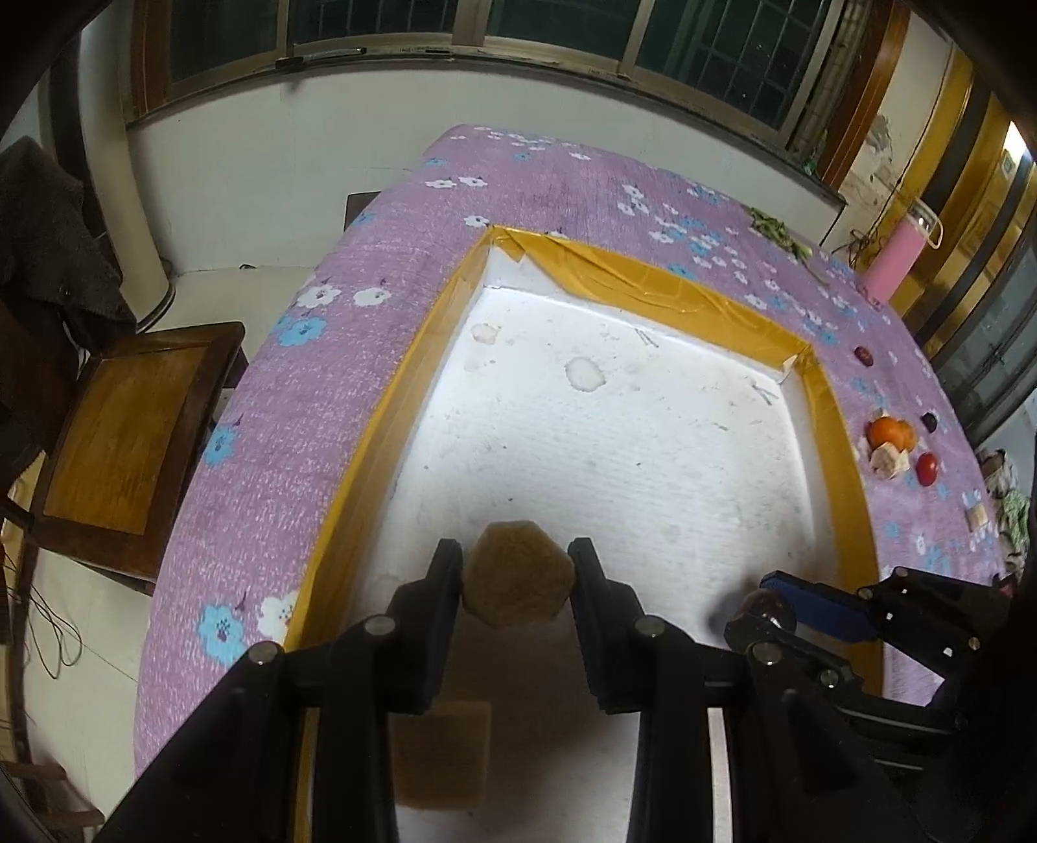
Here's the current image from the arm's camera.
Straight-line distance, the tan block at pixel column 518, row 583 to the white tray at pixel column 648, row 415?
12.9 cm
Would you mind estimating how wide the tan block at pixel column 518, row 583 is?
2.9 cm
What's the depth to the white tray at pixel column 648, row 415?
19.3 cm
